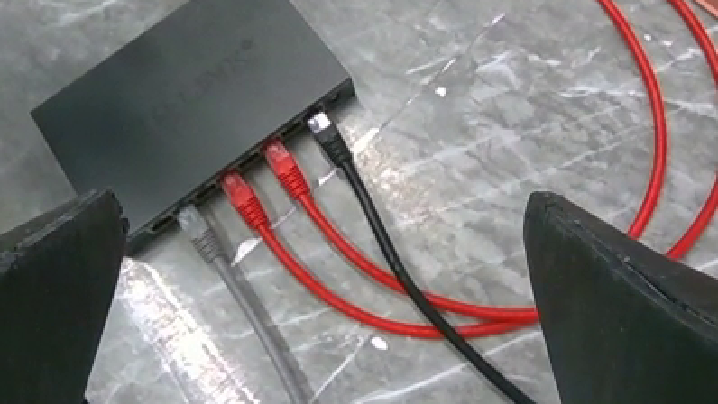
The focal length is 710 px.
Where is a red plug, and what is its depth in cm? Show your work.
Location: (282, 161)
Opposite edges: (269, 143), (305, 197)
Size in pixels = sqrt((305 - 269)**2 + (197 - 143)**2) = 65 px
Actual size ~ 3.6 cm
Distance = focal length * actual size / size in pixels = 710 * 3.6 / 65 = 39.3 cm
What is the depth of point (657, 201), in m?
0.371
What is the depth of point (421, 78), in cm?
41.0
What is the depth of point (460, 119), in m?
0.399
